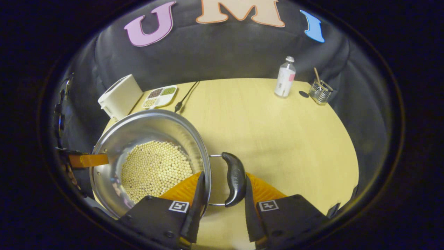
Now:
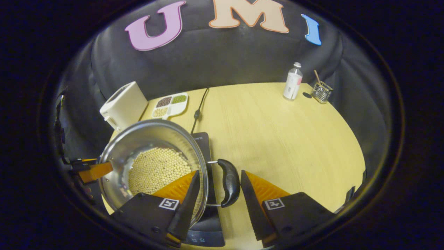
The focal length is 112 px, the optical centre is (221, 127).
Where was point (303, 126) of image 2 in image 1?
[289, 126]
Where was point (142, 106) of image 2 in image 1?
[137, 97]
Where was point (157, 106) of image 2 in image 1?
[149, 97]
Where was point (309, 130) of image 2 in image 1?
[296, 131]
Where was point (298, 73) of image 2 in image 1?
[290, 68]
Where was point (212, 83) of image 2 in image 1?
[202, 77]
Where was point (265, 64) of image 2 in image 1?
[258, 59]
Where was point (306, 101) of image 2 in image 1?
[301, 100]
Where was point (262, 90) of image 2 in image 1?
[252, 85]
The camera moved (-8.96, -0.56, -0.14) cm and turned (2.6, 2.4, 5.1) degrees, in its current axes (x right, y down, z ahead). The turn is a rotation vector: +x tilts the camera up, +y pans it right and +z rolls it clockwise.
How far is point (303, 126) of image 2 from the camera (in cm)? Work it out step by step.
Match in image 1: (289, 126)
Lens distortion: too large to triangulate
Depth ≈ 32.5 cm
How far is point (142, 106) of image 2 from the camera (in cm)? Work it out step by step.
Match in image 1: (137, 97)
Lens distortion: too large to triangulate
Depth ≈ 39.9 cm
